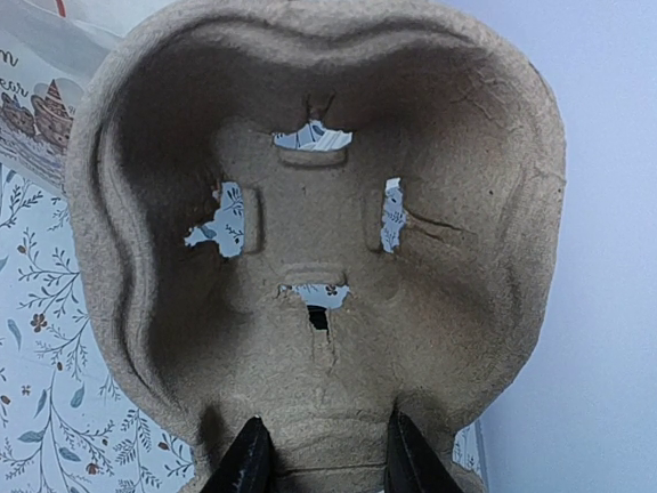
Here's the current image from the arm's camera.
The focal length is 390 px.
<question>Work out how far point 129,458 is from point 317,394.
A. 16 cm
B. 34 cm</question>
<answer>B</answer>
<question>How far does point 129,458 lie from the point of view of this shot?
A. 59 cm
B. 31 cm</question>
<answer>B</answer>
<question>What's the range from the camera to point 388,38?
A. 6 cm
B. 4 cm</question>
<answer>A</answer>
<question>distance camera point 447,197
A. 42 cm
B. 9 cm
C. 20 cm</question>
<answer>B</answer>
<question>Work out how far point 365,284 is from the camera's viewpoint.
A. 25 cm
B. 8 cm
C. 17 cm
D. 12 cm</question>
<answer>D</answer>
<question>Tell me the distance from the camera to point 111,450.
A. 31 cm
B. 4 cm
C. 16 cm
D. 8 cm</question>
<answer>A</answer>
